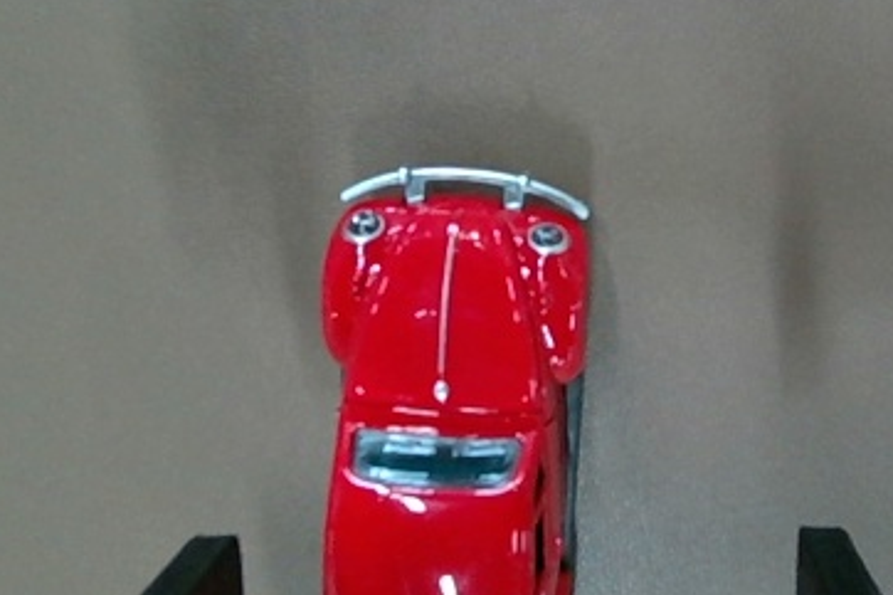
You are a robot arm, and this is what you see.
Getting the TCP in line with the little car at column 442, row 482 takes 1 centimetre to the left and 2 centimetres up.
